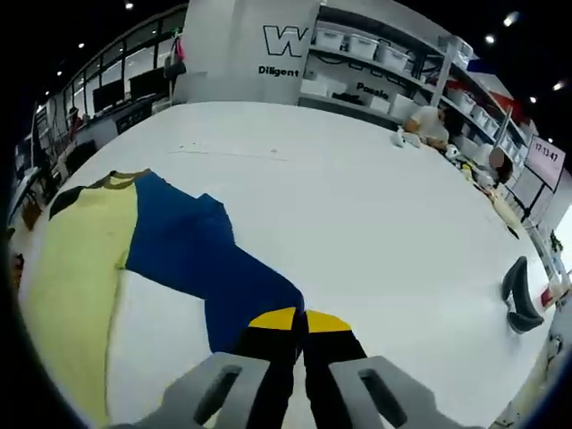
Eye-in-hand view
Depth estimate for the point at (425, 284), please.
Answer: Around 208 mm.
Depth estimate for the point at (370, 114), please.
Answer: Around 1995 mm.
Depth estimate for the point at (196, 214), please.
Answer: Around 225 mm.
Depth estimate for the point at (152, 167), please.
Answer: Around 303 mm.
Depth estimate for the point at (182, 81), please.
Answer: Around 1422 mm.
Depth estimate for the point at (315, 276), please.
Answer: Around 201 mm.
